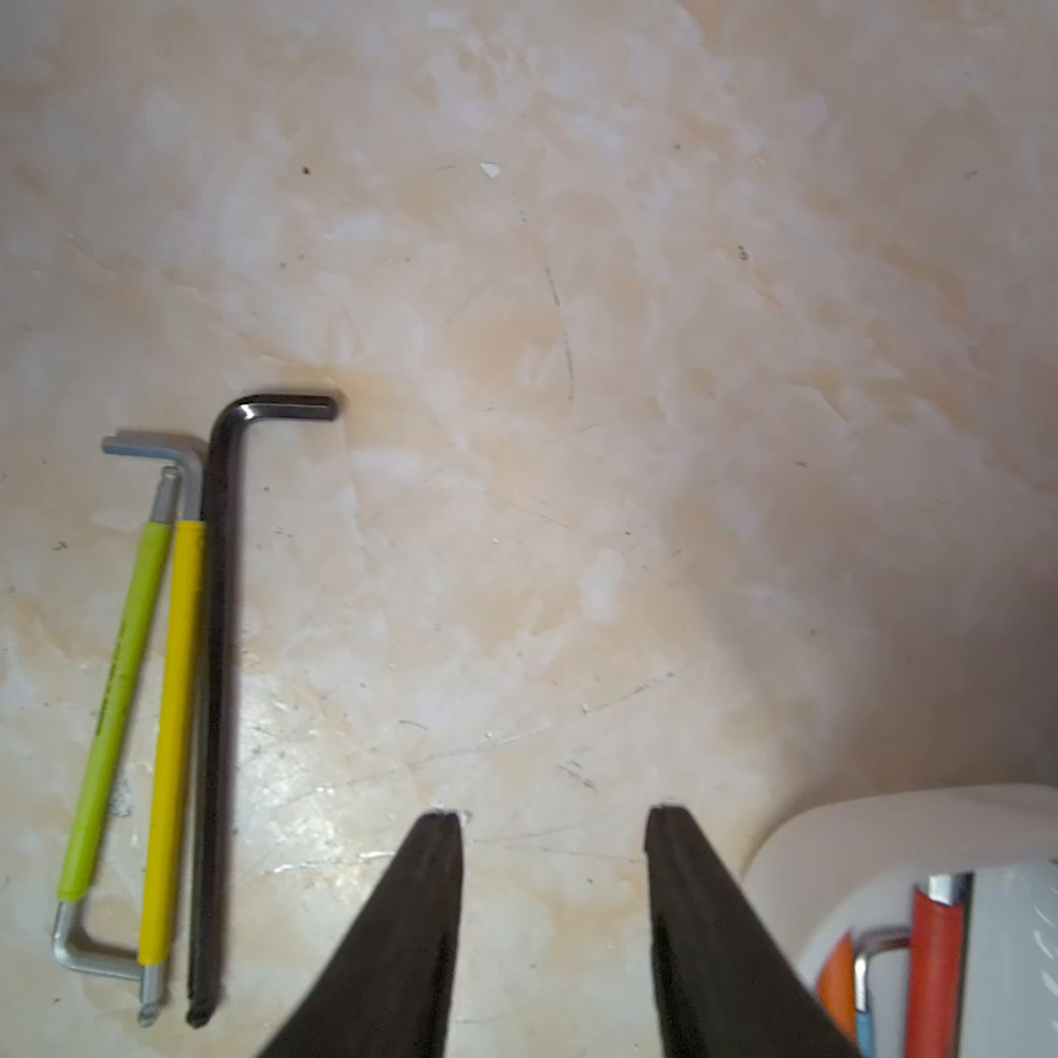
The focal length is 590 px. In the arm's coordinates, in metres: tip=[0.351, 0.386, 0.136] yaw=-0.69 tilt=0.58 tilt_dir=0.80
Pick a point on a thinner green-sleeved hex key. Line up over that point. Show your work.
Thinner green-sleeved hex key: pixel (78, 953)
Where the gripper would land: (538, 715)
Gap right in the image ~ -0.156 m
Gap up in the image ~ -0.075 m
Image right, in the arm's axes = (cos(yaw), sin(yaw)) = (cos(-0.69), sin(-0.69)) = (0.771, -0.637)
Image up, in the arm's axes = (-sin(yaw), cos(yaw)) = (0.637, 0.771)
Move = gap right * image right + gap up * image up = -0.156 * (0.771, -0.637) + (-0.075) * (0.637, 0.771) = (-0.168, 0.042) m
Goal = tip + move = (0.351, 0.386) + (-0.168, 0.042) = (0.183, 0.428) m
Distance to move = sqrt((-0.168)**2 + 0.042**2) = 0.173 m
Already lined up (within 0.02 m)? 0.173 >= 0.02, so no
